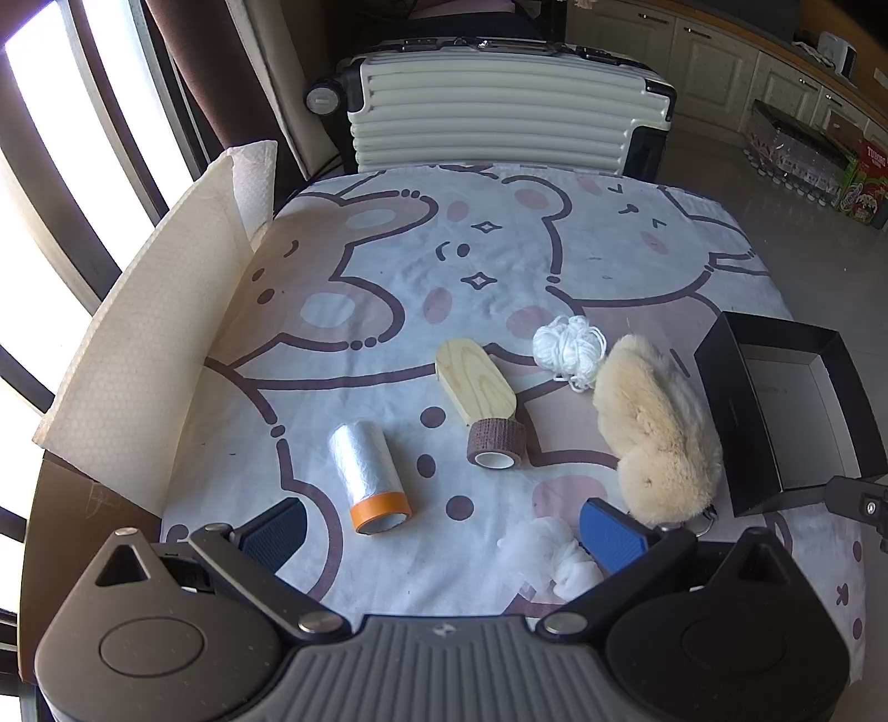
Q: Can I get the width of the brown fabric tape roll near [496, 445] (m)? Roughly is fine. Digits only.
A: 0.04
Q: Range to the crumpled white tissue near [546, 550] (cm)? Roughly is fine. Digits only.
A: 26
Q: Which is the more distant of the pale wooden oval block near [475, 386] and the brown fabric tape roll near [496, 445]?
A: pale wooden oval block
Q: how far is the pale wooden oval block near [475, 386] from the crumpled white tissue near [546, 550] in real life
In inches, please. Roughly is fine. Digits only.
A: 6
